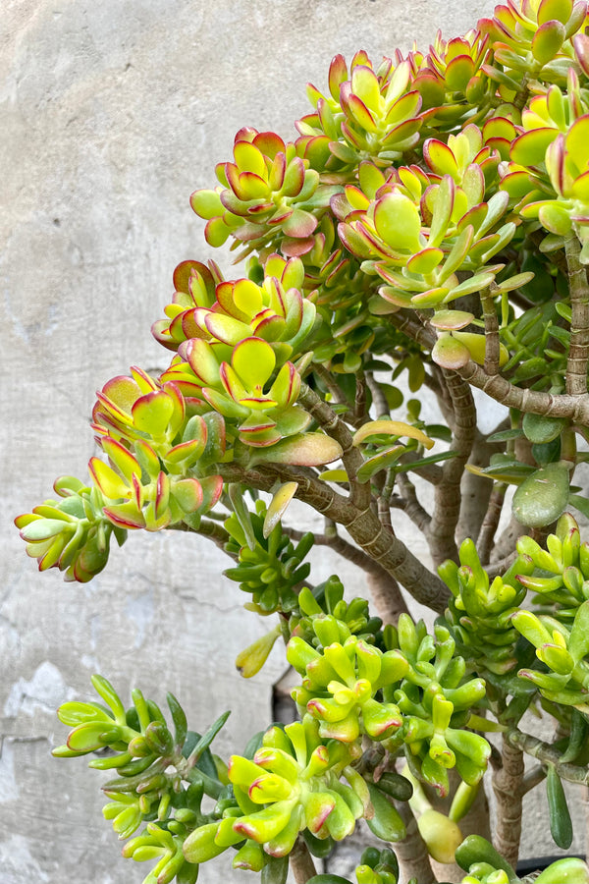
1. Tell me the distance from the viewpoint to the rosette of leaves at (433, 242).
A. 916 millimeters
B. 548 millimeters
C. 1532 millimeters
B.
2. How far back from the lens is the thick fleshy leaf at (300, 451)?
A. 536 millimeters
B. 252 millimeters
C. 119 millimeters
A.
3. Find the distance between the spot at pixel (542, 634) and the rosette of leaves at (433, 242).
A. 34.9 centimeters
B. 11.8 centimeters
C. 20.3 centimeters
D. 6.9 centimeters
C.
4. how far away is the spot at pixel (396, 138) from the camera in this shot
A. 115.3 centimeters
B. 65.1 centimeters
B.
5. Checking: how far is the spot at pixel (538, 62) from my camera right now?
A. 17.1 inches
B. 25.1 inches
B.
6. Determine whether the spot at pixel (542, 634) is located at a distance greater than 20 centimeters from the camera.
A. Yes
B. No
A.
